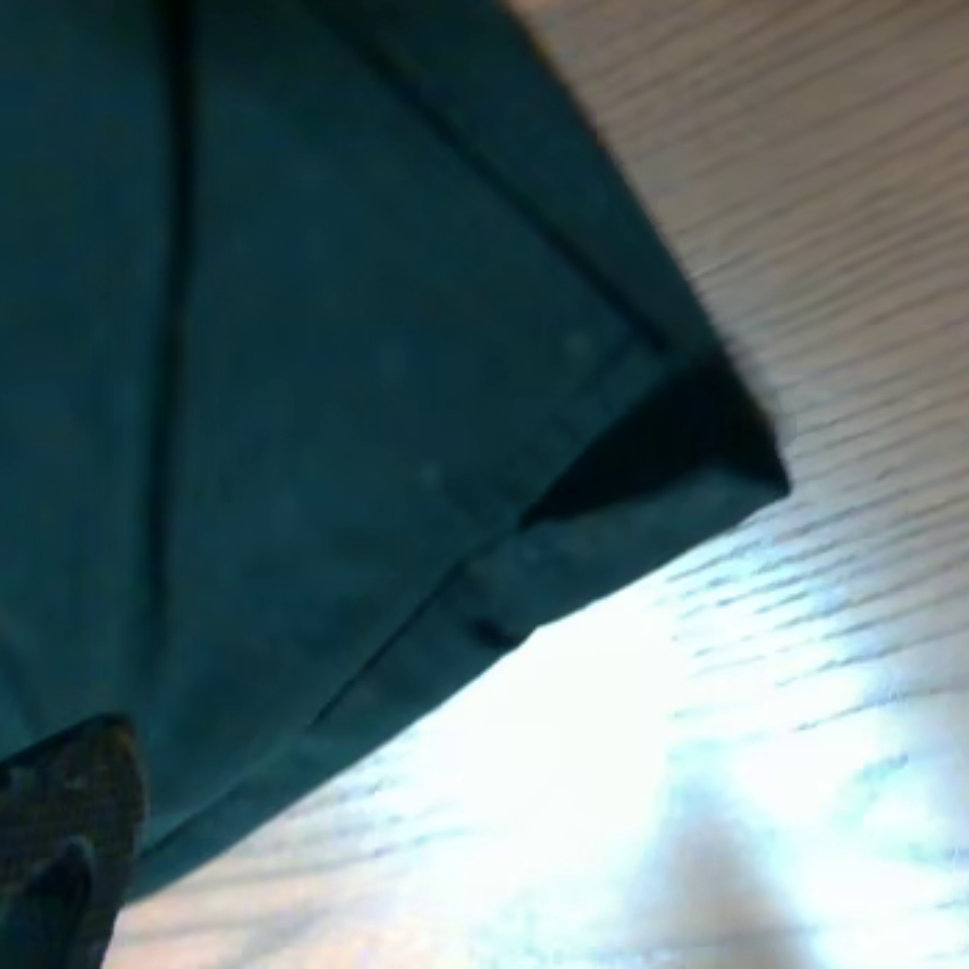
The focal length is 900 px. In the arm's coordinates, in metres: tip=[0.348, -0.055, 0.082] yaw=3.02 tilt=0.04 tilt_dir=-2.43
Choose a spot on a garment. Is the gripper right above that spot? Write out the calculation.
Garment: at (229, 395)
Going straight down, the gripper lands at: (578, 479)
Gap right in the image ≈ -0.068 m
Gap up in the image ≈ 0.014 m
Image right, in the arm's axes = (cos(yaw), sin(yaw)) = (cos(3.02), sin(3.02)) = (-0.993, 0.121)
Image up, in the arm's axes = (-sin(yaw), cos(yaw)) = (-0.121, -0.993)
Move = gap right * image right + gap up * image up = -0.068 * (-0.993, 0.121) + 0.014 * (-0.121, -0.993) = (0.066, -0.022) m
Goal = tip + move = (0.348, -0.055) + (0.066, -0.022) = (0.414, -0.077) m
Distance to move = sqrt(0.066^2 + (-0.022)^2) = 0.070 m
Lined up (within 0.02 m)? 0.070 >= 0.02, so no
